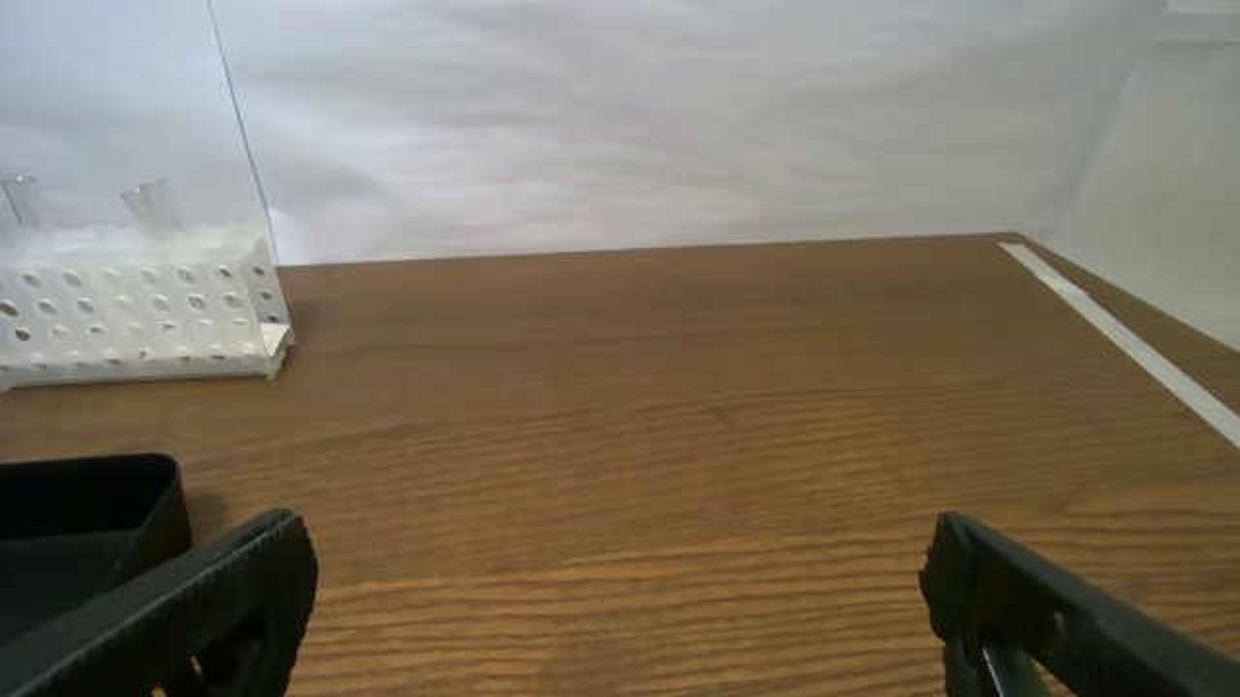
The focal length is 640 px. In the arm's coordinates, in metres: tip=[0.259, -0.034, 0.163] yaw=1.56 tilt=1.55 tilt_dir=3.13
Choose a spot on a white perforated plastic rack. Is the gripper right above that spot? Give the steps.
White perforated plastic rack: at (144, 301)
Going straight down, the gripper lands: below the picture
Offset right in the picture ≈ -0.311 m
Offset up in the picture ≈ 0.295 m
Picture right, in the arm's axes = (cos(yaw), sin(yaw)) = (cos(1.56), sin(1.56)) = (0.011, 1.000)
Picture up, in the arm's axes = (-sin(yaw), cos(yaw)) = (-1.000, 0.011)
Move = offset right × picture right + offset up × picture up = -0.311 × (0.011, 1.000) + 0.295 × (-1.000, 0.011) = (-0.298, -0.308) m
New position = tip + move = (0.259, -0.034) + (-0.298, -0.308) = (-0.039, -0.342) m
Distance to move = √((-0.298)² + (-0.308)²) = 0.429 m
Lined up (within 0.02 m)? 0.429 ≥ 0.02, so no
